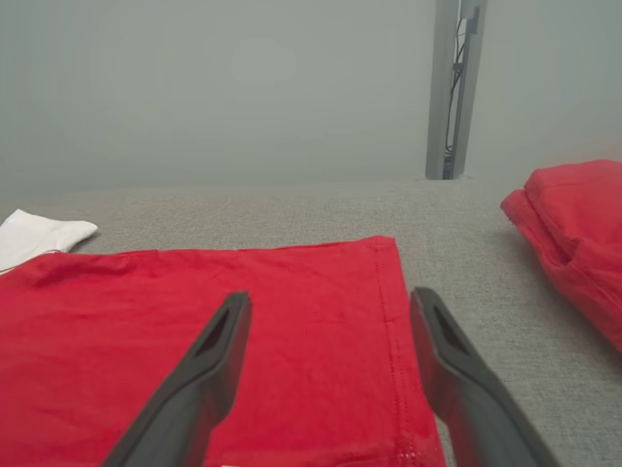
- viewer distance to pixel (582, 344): 220 mm
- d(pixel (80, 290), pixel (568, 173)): 364 mm
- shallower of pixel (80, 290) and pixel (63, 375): Pixel (63, 375)
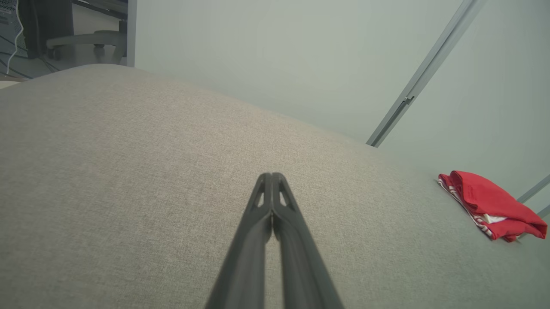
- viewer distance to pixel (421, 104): 831 mm
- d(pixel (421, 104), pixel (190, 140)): 898 mm
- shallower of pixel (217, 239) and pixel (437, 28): Pixel (217, 239)
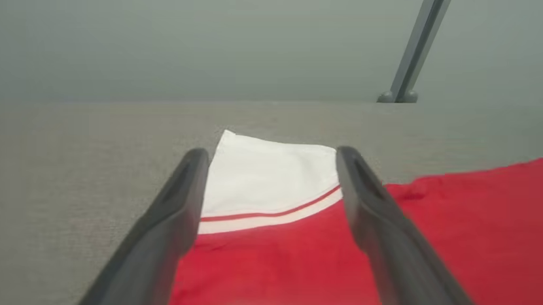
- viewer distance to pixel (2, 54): 553 mm
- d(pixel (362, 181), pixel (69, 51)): 655 mm
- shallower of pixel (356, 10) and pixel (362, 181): Pixel (362, 181)
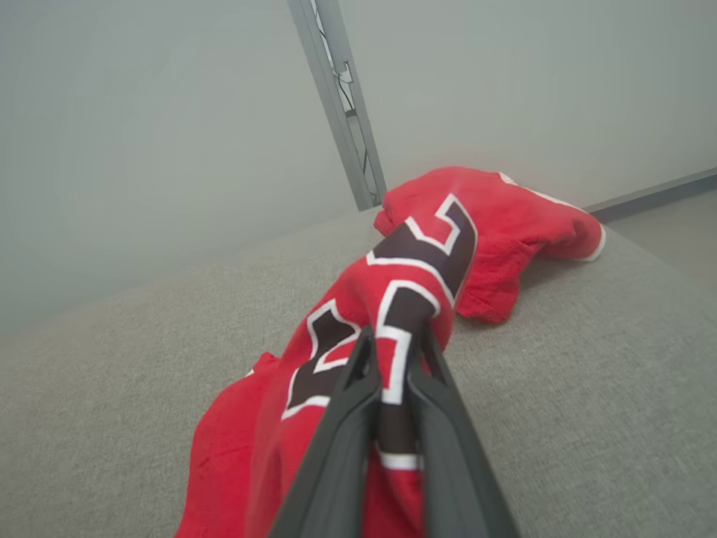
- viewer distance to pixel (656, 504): 144 mm
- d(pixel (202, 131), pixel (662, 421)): 723 mm
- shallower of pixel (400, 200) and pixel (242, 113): Pixel (400, 200)
